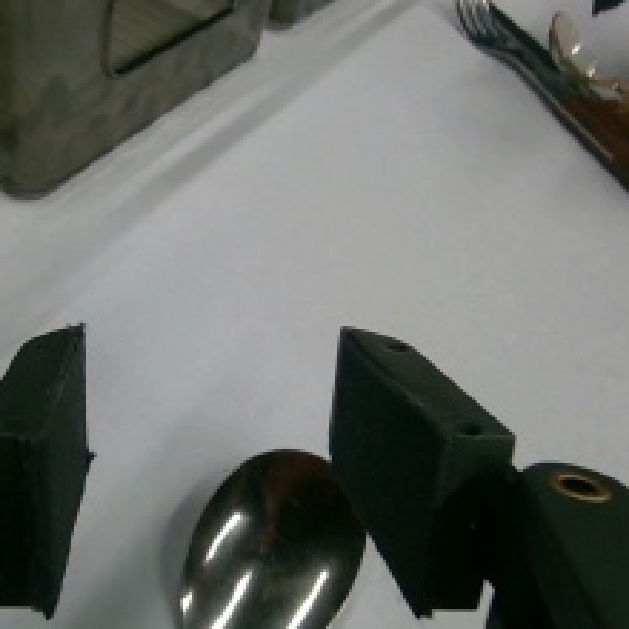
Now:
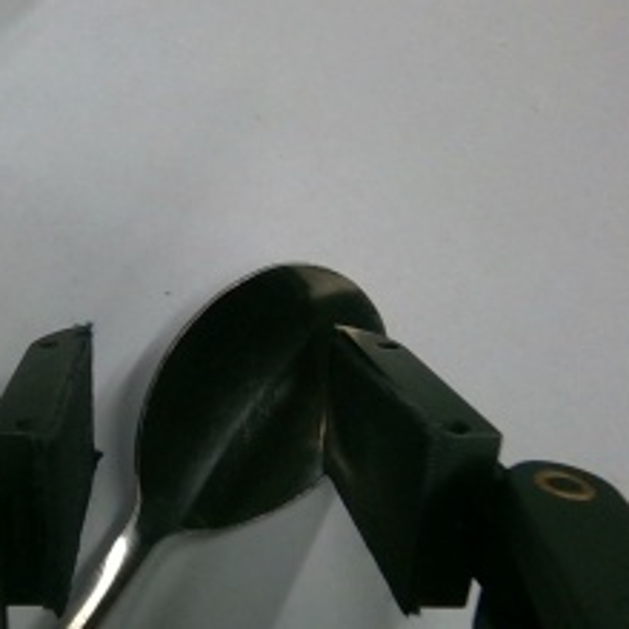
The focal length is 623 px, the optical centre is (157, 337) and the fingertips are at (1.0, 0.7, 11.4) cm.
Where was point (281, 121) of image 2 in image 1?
[311, 338]
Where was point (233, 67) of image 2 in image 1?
[278, 293]
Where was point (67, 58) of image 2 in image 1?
[152, 274]
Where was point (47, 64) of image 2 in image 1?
[137, 277]
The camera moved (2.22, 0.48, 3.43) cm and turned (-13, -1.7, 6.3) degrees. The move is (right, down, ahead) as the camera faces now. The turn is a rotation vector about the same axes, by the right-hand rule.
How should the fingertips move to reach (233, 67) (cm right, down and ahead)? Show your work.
Match in image 1: (278, 293)
Lens distortion: small
Without the rotation = (278, 293) rotated by (13, 1.7, -6.3) degrees = (289, 130)
Disparity in y = 130 - 67 = 63 px
Pixels from centre = 130 - 337 = -207 px
Depth = (focal length * move down - pixels from centre * move ahead) / disparity = (623 * 0.48 - (-207) * 3.43) / 63 = (299.04 - (-710.01)) / 63 = 1009.05 / 63 = 16.0 cm
Right of the camera = (x - centre x) * depth / focal length = (233 - 157) * 16.0 / 623 = 2.0 cm
Down from the camera = (y - centre y) * depth / focal length = (67 - 337) * 16.0 / 623 = -6.9 cm
From the fingertips = (right, down, depth) - fingertips = (2.0, -6.9, 16.0) - (1.0, 0.7, 11.4) = (1.0, -7.6, 4.6) cm
Between the fingers? no
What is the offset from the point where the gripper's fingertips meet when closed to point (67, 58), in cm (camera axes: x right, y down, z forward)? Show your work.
Match in image 1: (152, 274)
Lens distortion: small
Without the rotation = (152, 274) rotated by (13, 1.7, -6.3) degrees = (155, 125)
Disparity in x = 155 - 67 = 88 px
Pixels from centre = 155 - 157 = -2 px
Depth = (focal length * move right - pixels from centre * move ahead) / disparity = (623 * 2.22 - (-2) * 3.43) / 88 = (1383.06 - (-6.86)) / 88 = 1389.92 / 88 = 15.8 cm
Right of the camera = (x - centre x) * depth / focal length = (67 - 157) * 15.8 / 623 = -2.3 cm
Down from the camera = (y - centre y) * depth / focal length = (58 - 337) * 15.8 / 623 = -7.1 cm
From the fingertips = (right, down, depth) - fingertips = (-2.3, -7.1, 15.8) - (1.0, 0.7, 11.4) = (-3.3, -7.8, 4.4) cm
Between the fingers? no
